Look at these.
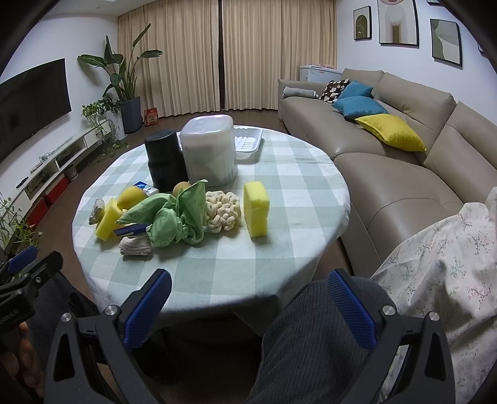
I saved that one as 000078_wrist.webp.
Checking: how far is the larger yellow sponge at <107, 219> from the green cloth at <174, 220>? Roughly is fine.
0.13 metres.
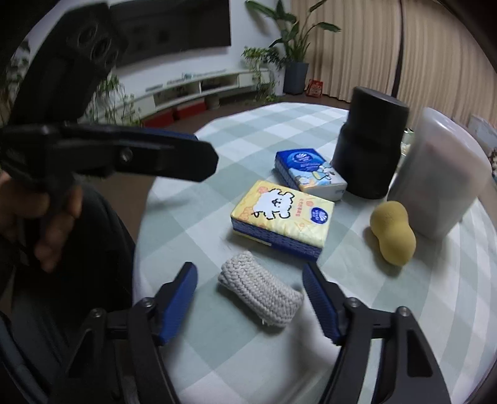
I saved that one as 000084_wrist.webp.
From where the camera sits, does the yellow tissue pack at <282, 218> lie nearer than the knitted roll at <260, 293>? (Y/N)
N.
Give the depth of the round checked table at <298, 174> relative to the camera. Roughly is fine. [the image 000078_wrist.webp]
0.41 metres.
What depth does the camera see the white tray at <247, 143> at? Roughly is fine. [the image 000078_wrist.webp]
0.54 metres.
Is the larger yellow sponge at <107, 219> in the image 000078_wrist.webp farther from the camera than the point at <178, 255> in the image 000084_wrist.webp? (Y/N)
Y.
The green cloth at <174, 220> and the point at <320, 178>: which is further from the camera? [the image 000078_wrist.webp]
The point at <320, 178>.
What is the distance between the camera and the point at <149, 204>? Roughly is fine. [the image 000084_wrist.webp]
0.19 metres.
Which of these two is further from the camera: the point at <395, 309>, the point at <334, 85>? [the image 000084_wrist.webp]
The point at <334, 85>.
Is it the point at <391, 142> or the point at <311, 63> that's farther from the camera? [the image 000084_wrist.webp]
The point at <311, 63>.
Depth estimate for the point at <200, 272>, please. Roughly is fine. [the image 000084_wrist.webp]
0.14 metres.
